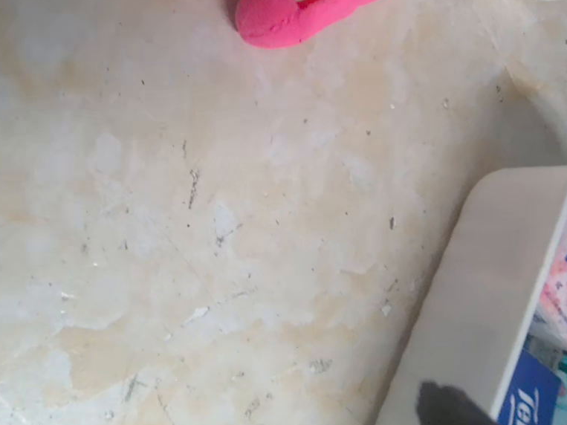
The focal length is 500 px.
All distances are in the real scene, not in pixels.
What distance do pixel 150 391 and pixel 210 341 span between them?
0.03 m

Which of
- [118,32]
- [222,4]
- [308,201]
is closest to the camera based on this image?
[118,32]

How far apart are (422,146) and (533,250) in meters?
0.07

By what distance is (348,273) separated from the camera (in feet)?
0.95

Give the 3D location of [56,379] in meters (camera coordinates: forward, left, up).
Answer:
(0.201, 0.093, -0.063)

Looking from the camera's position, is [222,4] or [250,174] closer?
[222,4]

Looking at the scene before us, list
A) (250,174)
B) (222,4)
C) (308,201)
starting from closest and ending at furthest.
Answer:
(222,4) → (250,174) → (308,201)

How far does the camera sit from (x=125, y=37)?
0.654 ft

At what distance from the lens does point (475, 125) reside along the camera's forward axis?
0.34 meters

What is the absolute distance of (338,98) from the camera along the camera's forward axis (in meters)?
0.27

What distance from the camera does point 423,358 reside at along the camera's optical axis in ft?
1.00

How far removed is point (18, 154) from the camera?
18.0 cm

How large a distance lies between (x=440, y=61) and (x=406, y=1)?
0.04 m

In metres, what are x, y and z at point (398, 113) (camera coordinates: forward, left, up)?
(0.301, -0.064, 0.056)

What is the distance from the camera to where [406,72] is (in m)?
0.30

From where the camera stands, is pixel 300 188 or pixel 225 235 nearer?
pixel 225 235

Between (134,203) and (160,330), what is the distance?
0.179ft

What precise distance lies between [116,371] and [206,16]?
6.02 inches

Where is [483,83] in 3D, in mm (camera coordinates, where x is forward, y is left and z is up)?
(344, -127, 81)

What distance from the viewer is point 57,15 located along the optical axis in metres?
0.18

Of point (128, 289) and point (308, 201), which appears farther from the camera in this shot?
point (308, 201)

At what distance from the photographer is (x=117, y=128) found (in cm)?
20.2

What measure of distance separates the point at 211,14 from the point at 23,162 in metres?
0.10
